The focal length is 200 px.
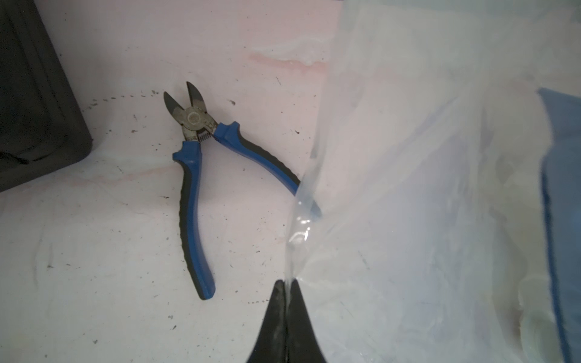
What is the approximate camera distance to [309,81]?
0.198 metres

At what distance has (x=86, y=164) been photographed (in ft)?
0.495

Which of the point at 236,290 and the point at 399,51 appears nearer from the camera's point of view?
the point at 236,290

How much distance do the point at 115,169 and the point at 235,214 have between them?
95 millimetres

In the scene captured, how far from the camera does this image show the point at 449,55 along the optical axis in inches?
9.39

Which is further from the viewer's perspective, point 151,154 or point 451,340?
point 451,340

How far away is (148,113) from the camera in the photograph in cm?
16.4

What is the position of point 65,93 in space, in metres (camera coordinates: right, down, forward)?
(-0.148, -0.052, 0.136)

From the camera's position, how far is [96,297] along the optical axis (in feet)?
0.473

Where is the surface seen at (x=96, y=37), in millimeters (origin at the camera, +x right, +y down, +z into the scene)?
(-151, -103, 161)

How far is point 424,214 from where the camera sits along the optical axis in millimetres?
209

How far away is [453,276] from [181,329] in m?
0.257

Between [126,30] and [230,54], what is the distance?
0.083 meters

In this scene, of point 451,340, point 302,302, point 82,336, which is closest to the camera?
point 302,302

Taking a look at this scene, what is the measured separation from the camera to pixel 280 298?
0.080 m

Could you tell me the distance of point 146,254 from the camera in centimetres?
15.3

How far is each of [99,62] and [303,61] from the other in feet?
0.555

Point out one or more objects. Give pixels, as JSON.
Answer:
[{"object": "shirt", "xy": [559, 204]}]
